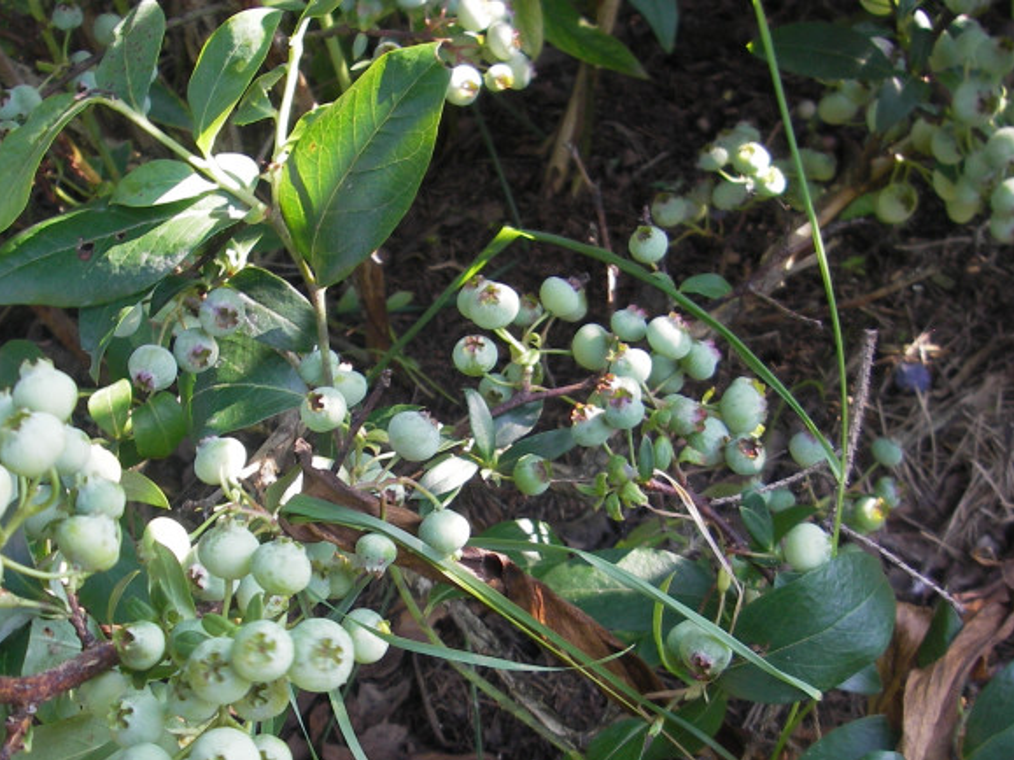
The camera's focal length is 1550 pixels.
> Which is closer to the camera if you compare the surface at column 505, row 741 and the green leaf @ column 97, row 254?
the green leaf @ column 97, row 254
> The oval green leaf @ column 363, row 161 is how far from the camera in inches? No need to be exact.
~11 inches
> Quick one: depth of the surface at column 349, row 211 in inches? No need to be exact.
~11 inches
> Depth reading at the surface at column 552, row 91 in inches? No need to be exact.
~19 inches
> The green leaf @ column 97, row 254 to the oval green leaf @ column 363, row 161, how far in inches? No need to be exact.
~2 inches
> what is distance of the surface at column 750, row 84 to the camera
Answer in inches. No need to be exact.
~18 inches
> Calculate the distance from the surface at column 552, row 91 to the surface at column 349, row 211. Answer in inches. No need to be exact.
~9 inches
